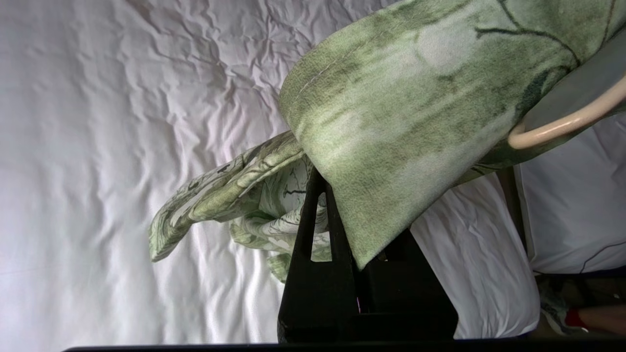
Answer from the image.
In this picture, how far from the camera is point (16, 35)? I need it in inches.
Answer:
About 21.0 in.
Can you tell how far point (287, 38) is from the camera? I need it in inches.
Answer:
About 29.7 in.
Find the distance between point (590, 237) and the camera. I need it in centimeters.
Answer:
About 112.5 cm.
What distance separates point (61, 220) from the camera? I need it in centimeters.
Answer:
About 47.5 cm.
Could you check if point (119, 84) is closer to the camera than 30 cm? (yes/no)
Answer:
No.
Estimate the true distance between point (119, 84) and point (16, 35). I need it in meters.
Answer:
About 0.167 m.
